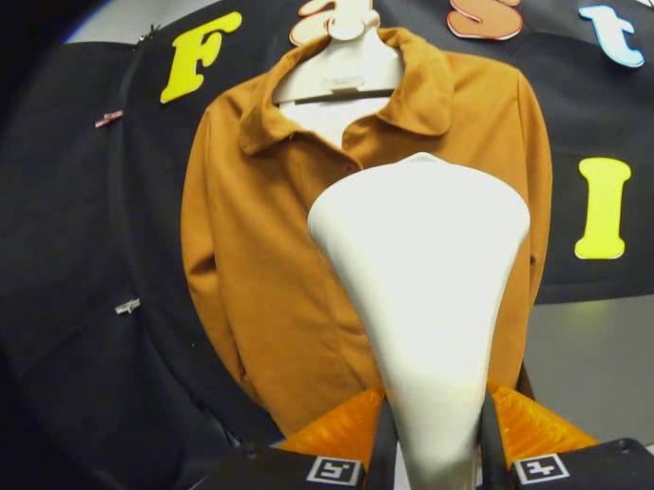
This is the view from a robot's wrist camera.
What's the camera depth reading for the point at column 588, row 95?
[A] 15.4 centimeters
[B] 43.3 centimeters
[C] 30.7 centimeters
[D] 21.7 centimeters

B

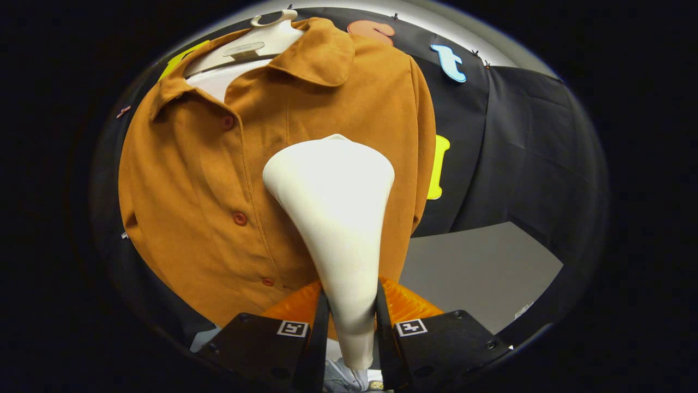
What's the camera depth reading for the point at column 257, row 151?
[A] 6.0 centimeters
[B] 22.8 centimeters
[C] 11.7 centimeters

C

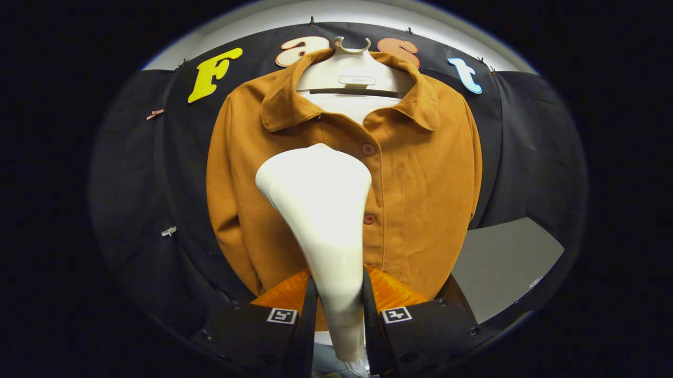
What's the camera depth reading for the point at column 226, row 199?
[A] 20.1 centimeters
[B] 11.6 centimeters

A

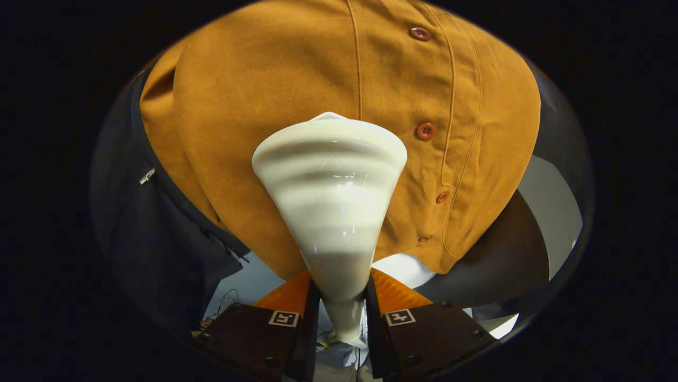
What's the camera depth reading for the point at column 414, row 145?
[A] 18.7 centimeters
[B] 10.1 centimeters
[C] 34.8 centimeters
[D] 5.4 centimeters

B

